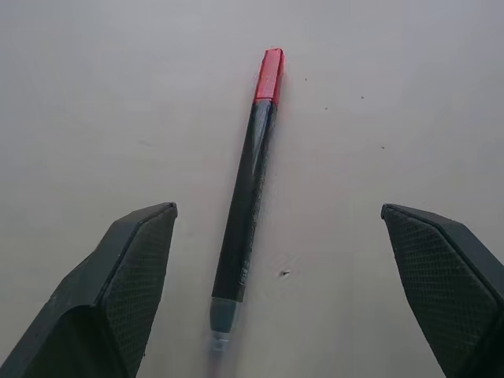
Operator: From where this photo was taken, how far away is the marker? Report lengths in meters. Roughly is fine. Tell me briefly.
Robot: The marker appears at a camera distance of 0.12 m.
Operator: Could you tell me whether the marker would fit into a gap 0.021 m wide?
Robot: Yes
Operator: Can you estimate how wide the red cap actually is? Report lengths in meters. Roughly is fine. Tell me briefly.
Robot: The true width of the red cap is 0.01 m.
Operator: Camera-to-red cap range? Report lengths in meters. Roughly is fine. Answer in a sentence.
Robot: The red cap has a depth from the camera of 0.15 m.
